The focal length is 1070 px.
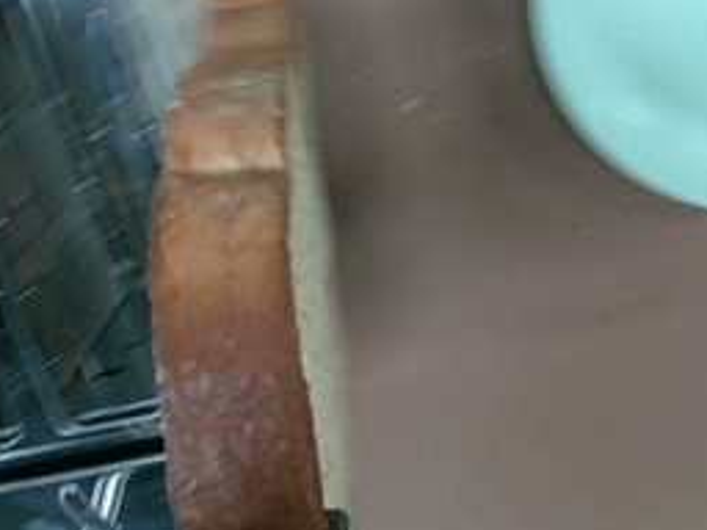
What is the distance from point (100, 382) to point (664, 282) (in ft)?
0.92

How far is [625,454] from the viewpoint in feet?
1.81

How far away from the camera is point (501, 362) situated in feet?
1.76

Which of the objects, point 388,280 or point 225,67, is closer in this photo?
point 225,67

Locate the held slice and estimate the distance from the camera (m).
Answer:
(241, 318), 0.123 m

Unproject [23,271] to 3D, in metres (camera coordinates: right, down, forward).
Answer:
(-0.104, 0.002, 0.336)

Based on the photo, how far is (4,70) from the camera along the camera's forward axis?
1.036 feet

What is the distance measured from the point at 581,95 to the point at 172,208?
0.35 m

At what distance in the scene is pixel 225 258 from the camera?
12.5 cm

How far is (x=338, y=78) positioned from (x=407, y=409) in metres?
0.18

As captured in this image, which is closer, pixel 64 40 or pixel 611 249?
pixel 64 40

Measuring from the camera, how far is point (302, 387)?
12.5cm

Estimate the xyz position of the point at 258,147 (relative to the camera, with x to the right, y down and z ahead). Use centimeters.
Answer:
(-1.2, -1.5, 13.2)

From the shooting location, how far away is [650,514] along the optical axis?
0.57 meters

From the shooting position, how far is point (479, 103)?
0.48 metres

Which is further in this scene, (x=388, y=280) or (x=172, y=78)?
(x=388, y=280)

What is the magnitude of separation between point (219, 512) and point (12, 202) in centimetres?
22.3

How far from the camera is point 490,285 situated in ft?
1.70
